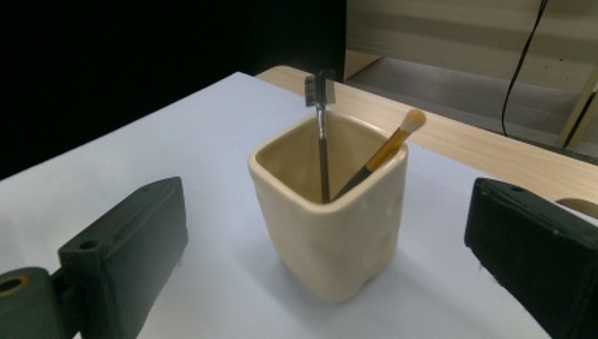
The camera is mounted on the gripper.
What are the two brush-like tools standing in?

A cream-coloured cup

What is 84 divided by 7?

12

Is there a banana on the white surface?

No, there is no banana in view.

Estimate how far the cup @ (332, 218) lies from the spot at pixel (313, 50) in the physical scene.

Roughly 113.3 centimetres

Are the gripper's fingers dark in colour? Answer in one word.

Yes

What's the z-distance of the cup @ (332, 218) from the camera?

Roughly 15.9 centimetres

